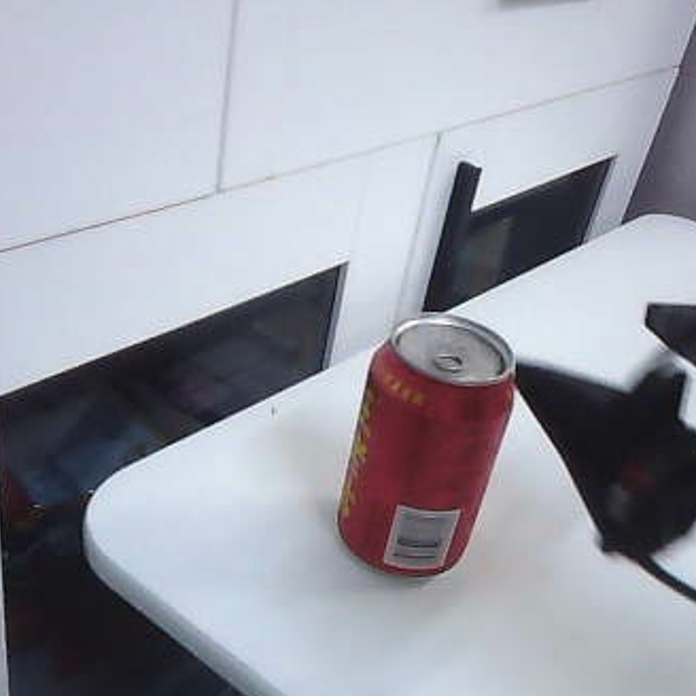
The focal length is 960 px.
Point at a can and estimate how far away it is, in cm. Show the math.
Pixel: (425, 446)
Opposite edges: (398, 576), (457, 317)
Apparent size = sqrt((457 - 398)^2 + (576 - 317)^2) = 266 px
Real size ≈ 12.1 cm
Distance from the camera = focal length * real size / apparent size = 960 * 12.1 / 266 = 43.7 cm
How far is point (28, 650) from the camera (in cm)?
56.7
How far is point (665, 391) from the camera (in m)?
0.306
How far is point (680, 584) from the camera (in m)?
0.493
